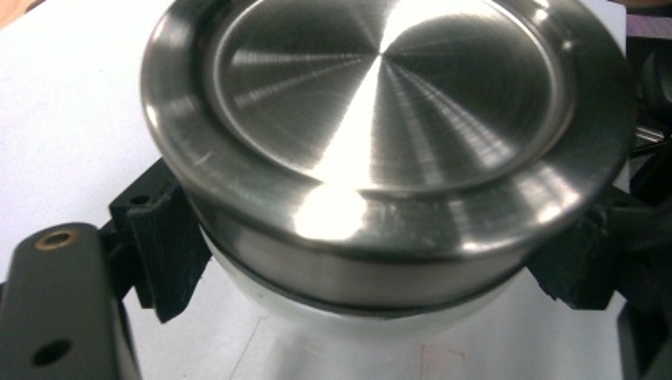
Query: Which is farther away in this picture, the point at (189, 214) or the point at (76, 117)? Tell me briefly.
Result: the point at (76, 117)
Query: Is the separation between the point at (92, 315) and the camera under 10 centimetres?
Result: Yes
Query: If I'm looking through this camera, how far away is the point at (53, 89)? (Unit: cm) Tell me briefly.
Result: Roughly 25.3 centimetres from the viewpoint.
Query: Give me the depth of the point at (178, 34). (Unit: cm) Tell me briefly.
Result: 7.8 centimetres.
